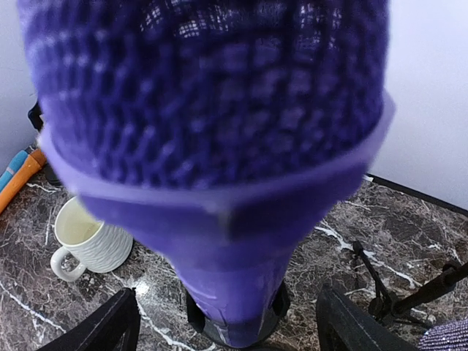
[request] If I poke the inner stand at (389, 310) on its left side, will it slide toward the centre of the photo?
[reply] no
[request] To protect a centred gripper from the cream mug at (101, 245), on which side should a bumper pad go, right or left?
[reply] left
